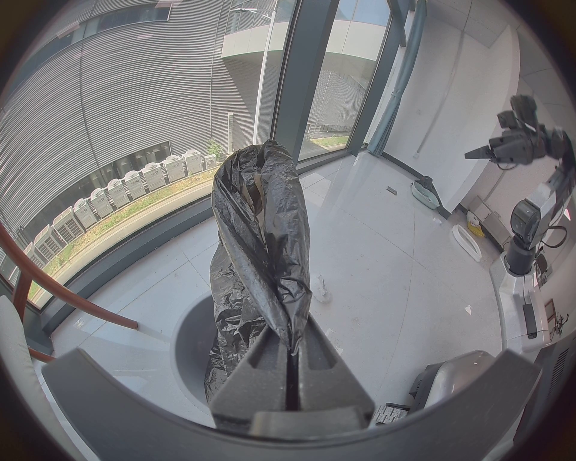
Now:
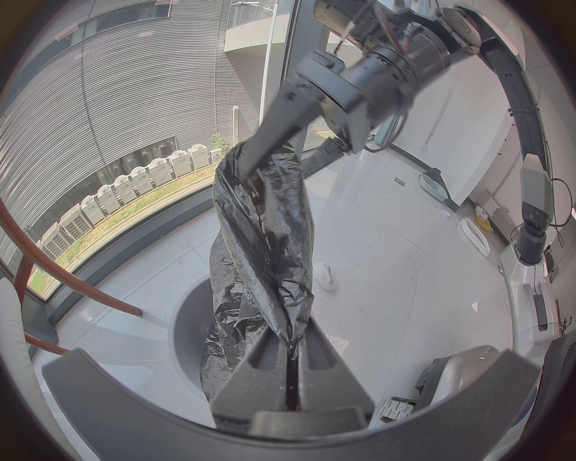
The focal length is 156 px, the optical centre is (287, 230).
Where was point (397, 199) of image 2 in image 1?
[389, 208]
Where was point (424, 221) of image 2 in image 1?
[415, 230]
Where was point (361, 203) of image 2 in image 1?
[354, 213]
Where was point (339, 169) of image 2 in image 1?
[332, 178]
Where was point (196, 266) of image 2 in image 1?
[191, 279]
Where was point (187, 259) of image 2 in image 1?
[182, 271]
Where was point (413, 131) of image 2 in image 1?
[405, 139]
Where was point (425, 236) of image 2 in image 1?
[417, 245]
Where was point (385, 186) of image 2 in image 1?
[377, 196]
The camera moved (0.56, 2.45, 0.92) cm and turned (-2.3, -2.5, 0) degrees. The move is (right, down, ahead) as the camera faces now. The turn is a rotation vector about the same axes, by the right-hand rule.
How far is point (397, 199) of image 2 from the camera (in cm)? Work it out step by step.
In image 1: (389, 208)
Lens distortion: too large to triangulate
Depth by eye: about 102.8 cm
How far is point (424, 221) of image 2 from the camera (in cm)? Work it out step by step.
In image 1: (415, 230)
Lens distortion: too large to triangulate
Depth by eye: about 91.4 cm
